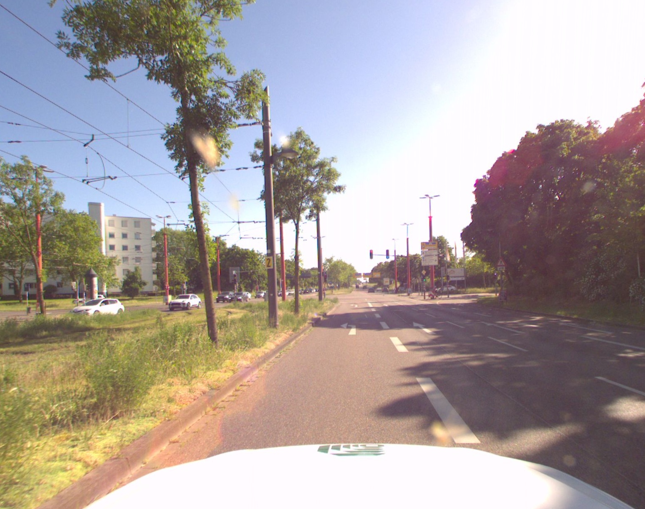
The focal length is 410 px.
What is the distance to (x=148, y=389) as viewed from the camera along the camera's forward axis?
4.69 meters

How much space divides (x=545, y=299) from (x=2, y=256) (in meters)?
80.7

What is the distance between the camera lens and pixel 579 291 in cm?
2595

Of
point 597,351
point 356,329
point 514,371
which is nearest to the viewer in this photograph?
point 514,371

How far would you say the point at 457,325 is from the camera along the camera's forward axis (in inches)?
643

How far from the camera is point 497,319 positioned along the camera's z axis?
61.9ft

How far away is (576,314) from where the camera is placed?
62.0 feet

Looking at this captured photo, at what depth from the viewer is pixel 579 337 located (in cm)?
1184

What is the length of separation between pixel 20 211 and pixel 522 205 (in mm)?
29158

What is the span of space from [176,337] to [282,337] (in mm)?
3815

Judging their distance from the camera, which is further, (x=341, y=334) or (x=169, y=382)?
(x=341, y=334)

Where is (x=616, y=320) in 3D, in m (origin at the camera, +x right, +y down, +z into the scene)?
(11.87, 2.63, 15.66)

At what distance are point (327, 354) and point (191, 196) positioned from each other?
4.48m

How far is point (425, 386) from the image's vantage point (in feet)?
20.3

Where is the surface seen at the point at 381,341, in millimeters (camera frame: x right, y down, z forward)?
(1737, 2540, 11730)

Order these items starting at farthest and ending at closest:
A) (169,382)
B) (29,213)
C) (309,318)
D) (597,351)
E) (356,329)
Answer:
(29,213) > (309,318) > (356,329) > (597,351) > (169,382)

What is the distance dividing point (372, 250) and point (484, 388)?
44.7 m

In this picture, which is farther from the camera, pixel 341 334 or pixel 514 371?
pixel 341 334

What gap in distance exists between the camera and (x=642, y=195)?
2163 centimetres

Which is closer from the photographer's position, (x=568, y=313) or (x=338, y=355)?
(x=338, y=355)

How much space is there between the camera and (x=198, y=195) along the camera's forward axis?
8.25 meters

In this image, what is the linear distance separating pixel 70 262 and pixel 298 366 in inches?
2866

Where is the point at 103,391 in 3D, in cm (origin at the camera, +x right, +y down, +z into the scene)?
(-236, 148, 447)
